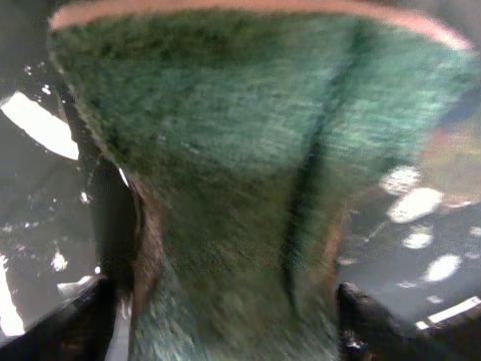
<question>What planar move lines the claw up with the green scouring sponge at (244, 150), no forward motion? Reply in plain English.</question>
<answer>That's 0.2 inches to the right and 1.9 inches up.</answer>
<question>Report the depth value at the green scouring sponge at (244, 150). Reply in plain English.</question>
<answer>Around 2.6 inches.</answer>
